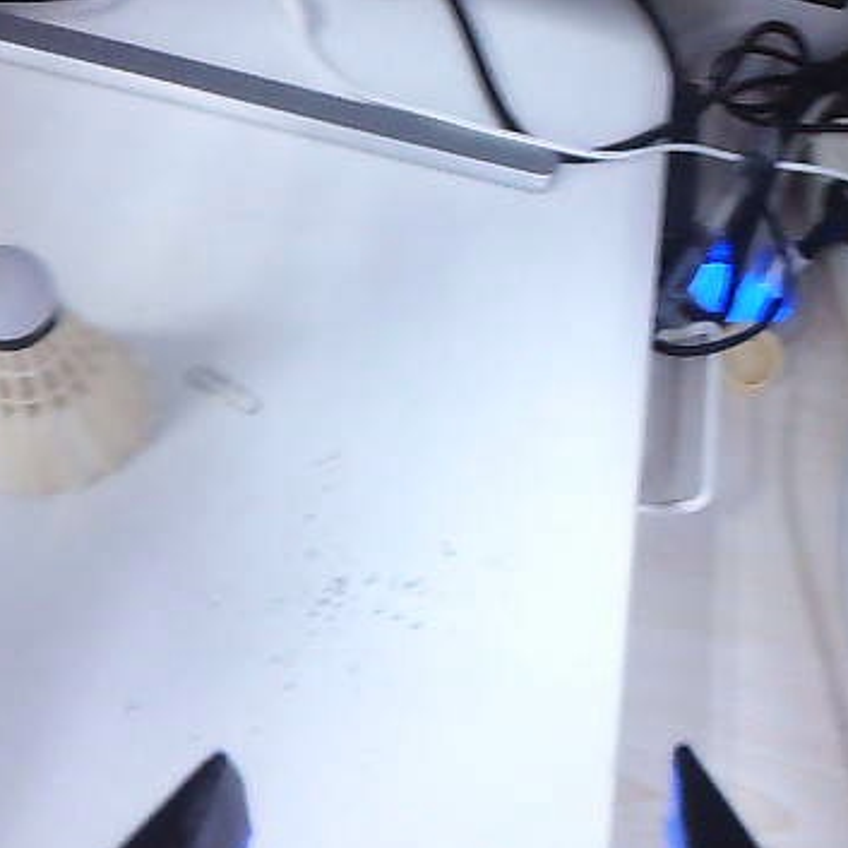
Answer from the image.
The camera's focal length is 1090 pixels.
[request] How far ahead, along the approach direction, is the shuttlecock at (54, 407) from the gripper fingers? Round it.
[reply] ~21 centimeters
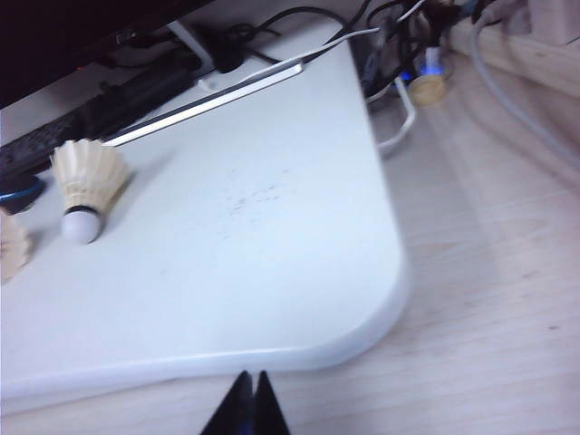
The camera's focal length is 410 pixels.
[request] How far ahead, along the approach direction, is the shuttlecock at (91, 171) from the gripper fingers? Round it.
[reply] ~25 centimeters
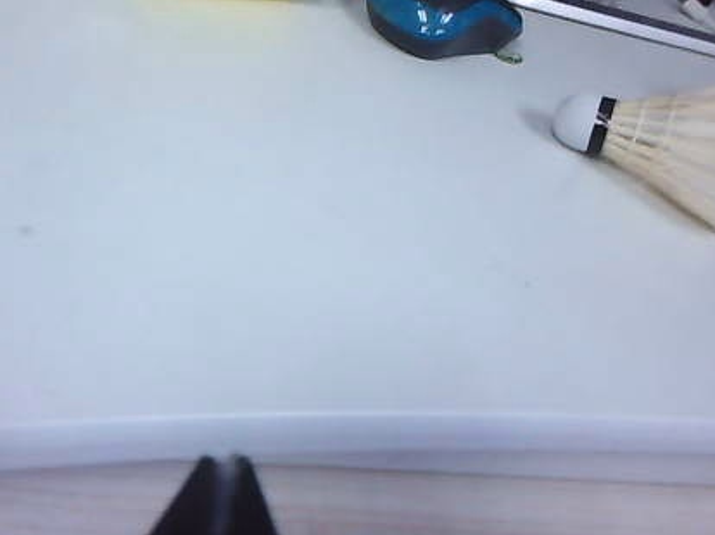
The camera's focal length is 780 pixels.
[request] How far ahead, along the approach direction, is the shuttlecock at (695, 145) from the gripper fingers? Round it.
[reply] ~23 centimeters
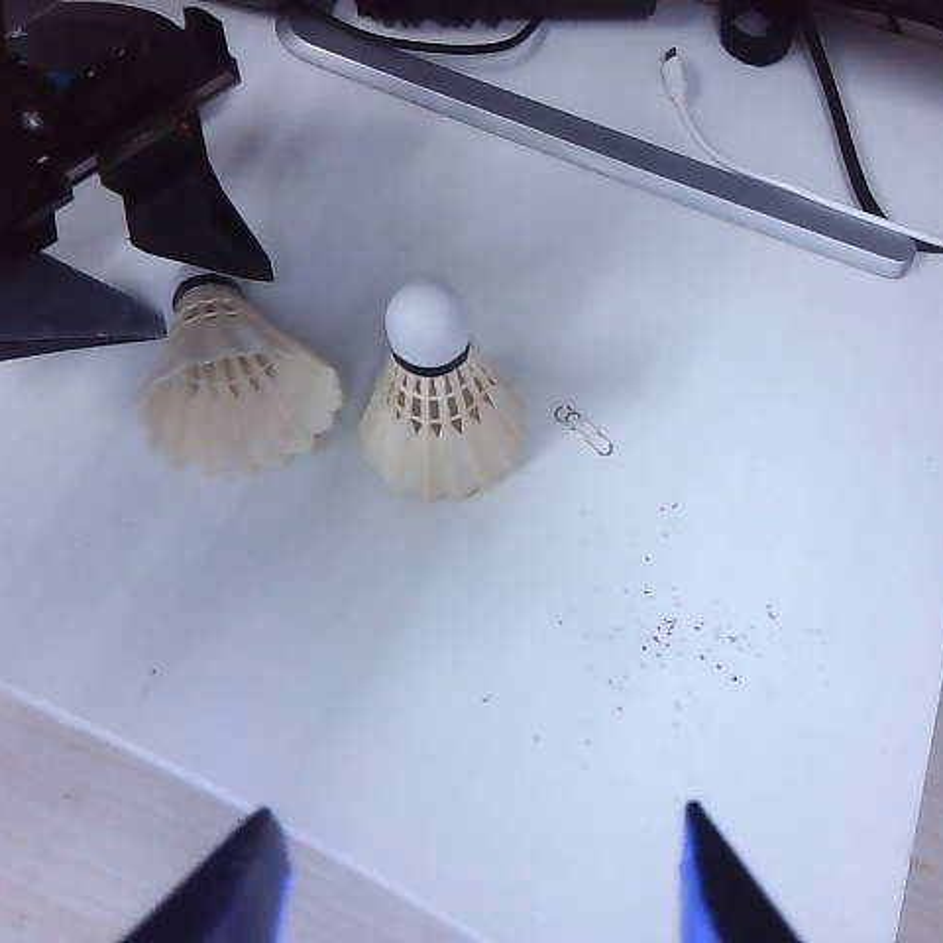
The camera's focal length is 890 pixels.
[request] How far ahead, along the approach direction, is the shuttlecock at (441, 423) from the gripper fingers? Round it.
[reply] ~21 centimeters
